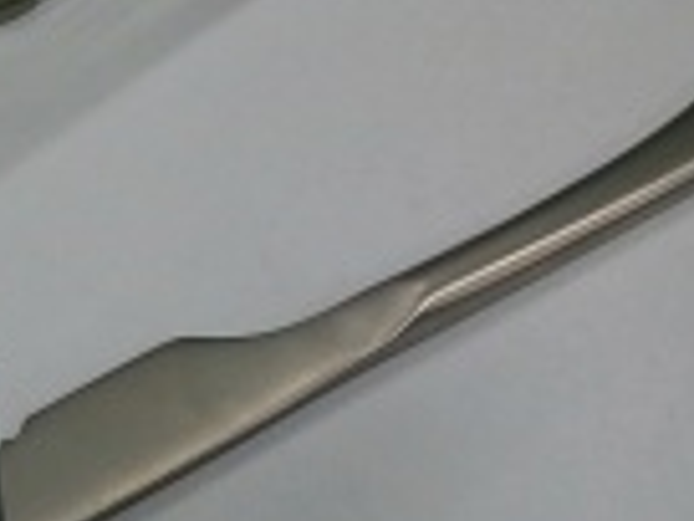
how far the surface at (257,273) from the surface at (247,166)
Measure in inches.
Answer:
1.0 in
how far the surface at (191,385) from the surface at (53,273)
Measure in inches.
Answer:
1.3 in
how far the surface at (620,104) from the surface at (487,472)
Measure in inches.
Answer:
3.7 in
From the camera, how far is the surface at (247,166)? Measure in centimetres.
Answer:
20.4 cm
